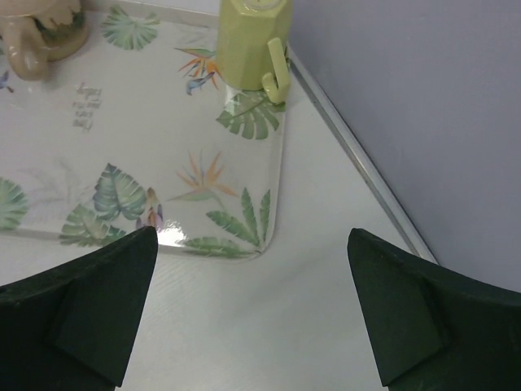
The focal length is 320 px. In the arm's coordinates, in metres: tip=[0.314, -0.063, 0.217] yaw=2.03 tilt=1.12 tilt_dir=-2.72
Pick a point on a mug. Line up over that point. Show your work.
Mug: at (254, 26)
Where the gripper would land: (241, 258)
Error right in the image ≈ 0.007 m
Error up in the image ≈ 0.213 m
Image right, in the arm's axes = (cos(yaw), sin(yaw)) = (cos(2.03), sin(2.03)) = (-0.443, 0.896)
Image up, in the arm's axes = (-sin(yaw), cos(yaw)) = (-0.896, -0.443)
Move = error right × image right + error up × image up = 0.007 × (-0.443, 0.896) + 0.213 × (-0.896, -0.443) = (-0.194, -0.088) m
New position = tip + move = (0.314, -0.063) + (-0.194, -0.088) = (0.120, -0.151) m
Length of the move = √((-0.194)² + (-0.088)²) = 0.213 m
Lined up before the move (within 0.02 m)? 0.213 ≥ 0.02, so no
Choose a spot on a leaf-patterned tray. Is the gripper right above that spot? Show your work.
Leaf-patterned tray: at (134, 138)
Where the gripper would land: (241, 258)
Error right in the image ≈ -0.124 m
Error up in the image ≈ 0.134 m
Image right, in the arm's axes = (cos(yaw), sin(yaw)) = (cos(2.03), sin(2.03)) = (-0.443, 0.896)
Image up, in the arm's axes = (-sin(yaw), cos(yaw)) = (-0.896, -0.443)
Move = error right × image right + error up × image up = -0.124 × (-0.443, 0.896) + 0.134 × (-0.896, -0.443) = (-0.065, -0.170) m
New position = tip + move = (0.314, -0.063) + (-0.065, -0.170) = (0.249, -0.233) m
Length of the move = √((-0.065)² + (-0.170)²) = 0.182 m
Lined up (within 0.02 m)? 0.182 ≥ 0.02, so no
